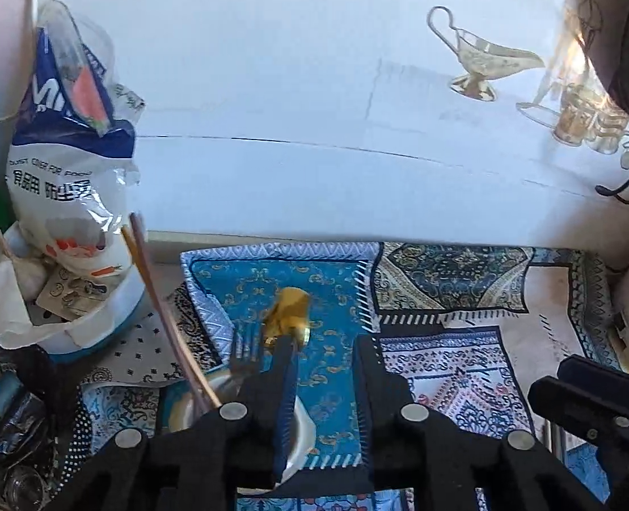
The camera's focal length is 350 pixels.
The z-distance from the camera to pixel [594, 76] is 0.253 metres.
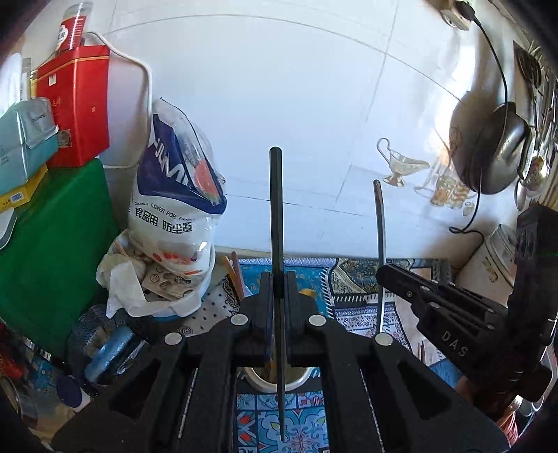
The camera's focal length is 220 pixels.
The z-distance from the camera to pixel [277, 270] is 0.117 metres.
